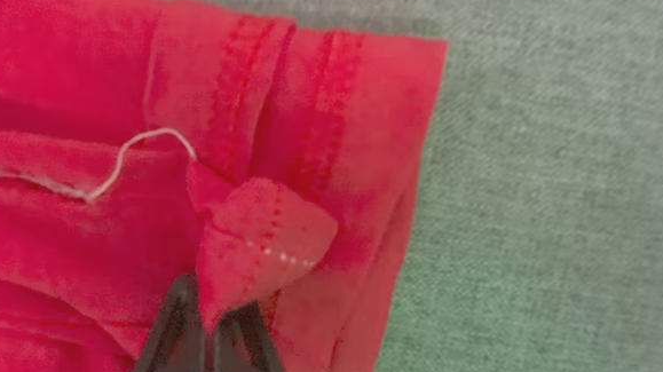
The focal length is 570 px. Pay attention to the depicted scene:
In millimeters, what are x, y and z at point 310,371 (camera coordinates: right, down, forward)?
(-3, 31, 96)

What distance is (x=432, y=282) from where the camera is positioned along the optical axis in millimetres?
106

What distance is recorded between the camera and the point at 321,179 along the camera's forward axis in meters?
0.091

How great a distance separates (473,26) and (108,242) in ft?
0.234

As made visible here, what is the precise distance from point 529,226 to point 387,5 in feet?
0.148

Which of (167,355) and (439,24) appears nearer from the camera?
(167,355)

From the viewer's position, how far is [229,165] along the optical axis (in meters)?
0.089

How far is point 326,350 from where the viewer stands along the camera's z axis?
96mm

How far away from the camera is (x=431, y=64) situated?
0.092 m

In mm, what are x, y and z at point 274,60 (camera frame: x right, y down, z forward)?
(-9, -19, 87)

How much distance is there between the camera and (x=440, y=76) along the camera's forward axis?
9.3cm

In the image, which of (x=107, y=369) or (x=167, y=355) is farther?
(x=107, y=369)

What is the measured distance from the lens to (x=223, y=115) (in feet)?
0.286

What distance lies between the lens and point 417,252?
10.5 cm

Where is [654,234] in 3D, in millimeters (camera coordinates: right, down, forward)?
(54, 8, 110)

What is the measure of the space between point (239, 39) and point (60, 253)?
0.152ft

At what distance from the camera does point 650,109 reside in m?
0.108

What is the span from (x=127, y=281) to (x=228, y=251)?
2.5 centimetres

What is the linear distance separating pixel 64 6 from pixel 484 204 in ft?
0.257
